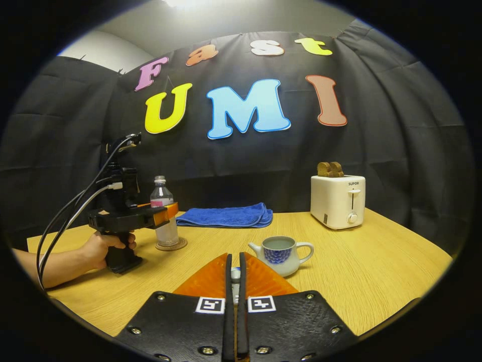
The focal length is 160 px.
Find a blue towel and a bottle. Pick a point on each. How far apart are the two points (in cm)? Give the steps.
Blue towel: pixel (251, 216), depth ≈ 52.4 cm
Bottle: pixel (160, 196), depth ≈ 35.0 cm
Difference across the image ≈ 25.0 cm
Depth difference = 52.4 - 35.0 = 17.4 cm
Straight-line distance = √(difference across the image² + depth difference²) = √(25.0² + 17.4²) = 30.5 cm
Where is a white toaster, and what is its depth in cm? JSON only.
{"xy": [336, 191], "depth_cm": 36.7}
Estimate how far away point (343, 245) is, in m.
0.28
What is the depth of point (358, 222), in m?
0.35
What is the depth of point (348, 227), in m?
0.35
